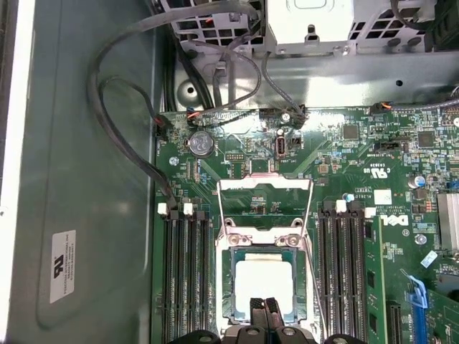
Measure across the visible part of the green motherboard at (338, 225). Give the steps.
Actual size ≈ 22.3 cm
Edges: (154, 225), (439, 225)
Size in the image = 439 - 154 = 285 px
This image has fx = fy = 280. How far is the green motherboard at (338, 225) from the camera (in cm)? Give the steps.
Distance = focal length · actual size / size in the image = 280 · 22.3 / 285 = 21.9 cm
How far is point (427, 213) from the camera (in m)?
0.22
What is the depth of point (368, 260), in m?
0.20
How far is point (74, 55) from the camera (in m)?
0.14
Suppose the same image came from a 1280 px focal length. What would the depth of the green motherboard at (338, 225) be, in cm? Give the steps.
Distance = focal length · actual size / size in the image = 1280 · 22.3 / 285 = 100.2 cm
